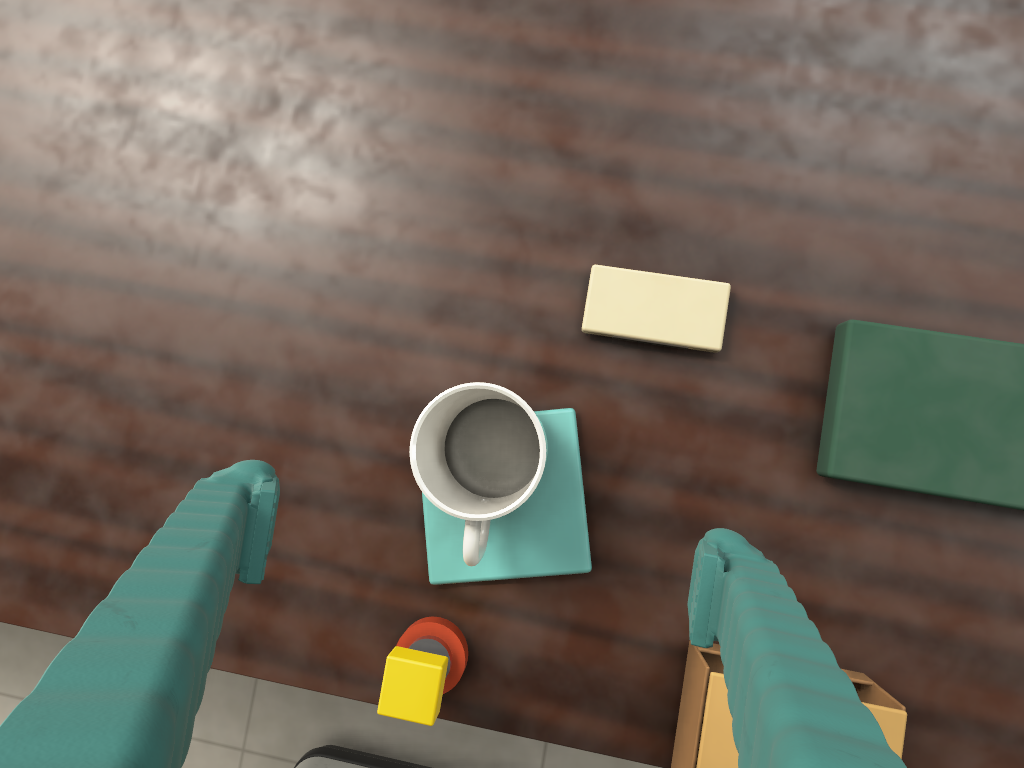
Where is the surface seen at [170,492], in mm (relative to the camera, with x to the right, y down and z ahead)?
(-290, 92, 531)

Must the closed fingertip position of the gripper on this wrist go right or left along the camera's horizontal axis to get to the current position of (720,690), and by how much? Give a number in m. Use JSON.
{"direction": "right", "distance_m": 0.151}

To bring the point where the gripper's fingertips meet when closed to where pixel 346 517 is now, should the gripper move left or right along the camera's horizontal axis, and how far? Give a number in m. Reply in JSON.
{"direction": "left", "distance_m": 0.124}

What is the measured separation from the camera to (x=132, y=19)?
22.43 inches

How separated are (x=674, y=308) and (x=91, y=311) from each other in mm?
501

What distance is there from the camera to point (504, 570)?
0.493 metres

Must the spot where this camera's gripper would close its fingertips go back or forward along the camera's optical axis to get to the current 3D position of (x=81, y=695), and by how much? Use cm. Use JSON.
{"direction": "back", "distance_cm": 19.9}

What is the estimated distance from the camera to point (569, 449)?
496 millimetres

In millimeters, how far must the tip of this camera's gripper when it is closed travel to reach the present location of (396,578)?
244

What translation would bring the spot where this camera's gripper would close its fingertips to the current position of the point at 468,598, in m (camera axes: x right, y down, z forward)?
(-0.023, 0.097, 0.208)

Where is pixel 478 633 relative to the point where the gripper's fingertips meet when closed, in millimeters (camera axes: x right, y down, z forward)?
(-14, 124, 205)

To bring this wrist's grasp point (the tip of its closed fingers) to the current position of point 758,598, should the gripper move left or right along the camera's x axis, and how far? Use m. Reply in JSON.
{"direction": "right", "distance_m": 0.093}

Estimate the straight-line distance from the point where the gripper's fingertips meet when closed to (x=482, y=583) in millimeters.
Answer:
225

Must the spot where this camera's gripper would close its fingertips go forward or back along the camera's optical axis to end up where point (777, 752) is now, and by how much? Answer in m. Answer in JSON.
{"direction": "back", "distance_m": 0.178}

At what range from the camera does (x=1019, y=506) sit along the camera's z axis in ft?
1.465

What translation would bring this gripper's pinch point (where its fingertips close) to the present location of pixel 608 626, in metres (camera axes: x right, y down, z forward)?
(0.088, 0.115, 0.197)

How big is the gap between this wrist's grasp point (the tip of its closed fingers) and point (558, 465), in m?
0.208

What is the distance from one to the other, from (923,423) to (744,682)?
1.243 feet

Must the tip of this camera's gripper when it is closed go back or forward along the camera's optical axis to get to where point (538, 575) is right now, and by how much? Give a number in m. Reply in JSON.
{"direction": "forward", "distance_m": 0.198}

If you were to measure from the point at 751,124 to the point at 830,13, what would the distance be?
0.112 meters
